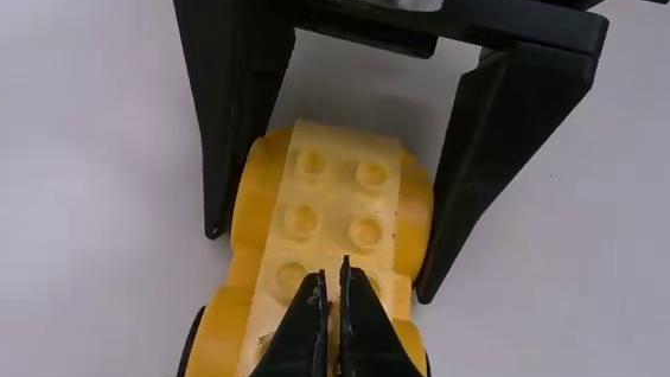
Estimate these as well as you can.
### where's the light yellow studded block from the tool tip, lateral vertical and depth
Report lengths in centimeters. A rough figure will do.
right 0, up 0, forward 4

